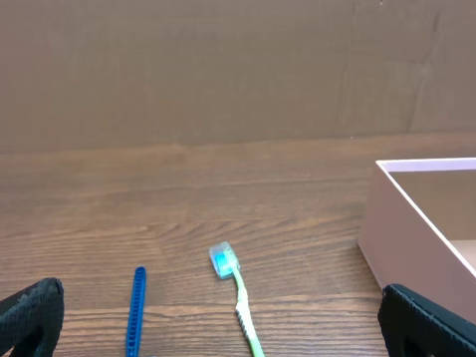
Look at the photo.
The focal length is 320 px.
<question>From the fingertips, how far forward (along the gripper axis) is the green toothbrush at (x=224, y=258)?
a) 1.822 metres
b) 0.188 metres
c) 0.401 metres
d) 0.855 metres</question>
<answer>b)</answer>
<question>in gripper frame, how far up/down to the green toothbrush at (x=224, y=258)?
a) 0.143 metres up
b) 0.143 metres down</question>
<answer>b)</answer>
